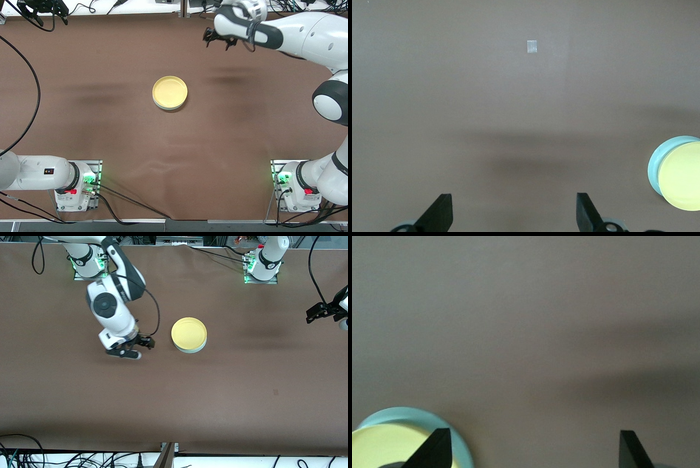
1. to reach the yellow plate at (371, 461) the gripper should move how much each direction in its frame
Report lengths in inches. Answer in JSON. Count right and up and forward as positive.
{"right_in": -9.2, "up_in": -5.3, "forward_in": 7.9}
